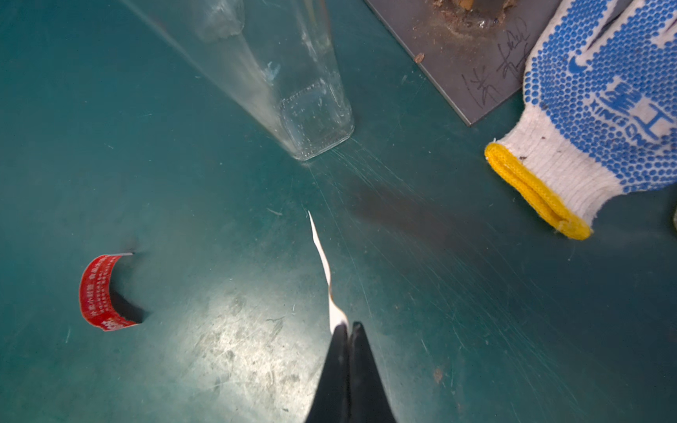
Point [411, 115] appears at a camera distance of 19.5 centimeters.
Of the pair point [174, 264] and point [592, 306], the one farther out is point [174, 264].
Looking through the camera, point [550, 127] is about 17.0 centimeters away.
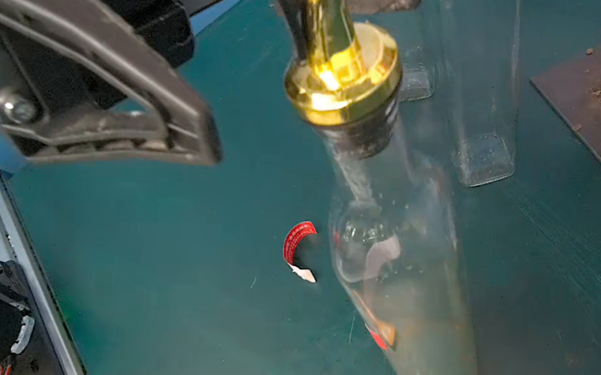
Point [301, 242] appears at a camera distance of 43.2 centimeters.
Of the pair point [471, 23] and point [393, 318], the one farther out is point [471, 23].
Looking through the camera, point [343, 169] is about 14.8 centimeters away.
